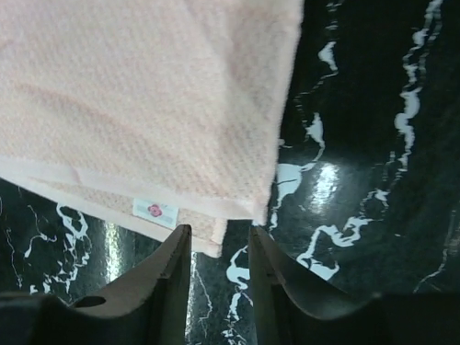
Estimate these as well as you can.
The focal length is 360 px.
The side offset from the fingertips to the small white label works out to 1.4in left.
Aligning the TCP with the towel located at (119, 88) requires a shift to the left.
For the fingertips to be even with the small white label, the arm must advance 1.9in.
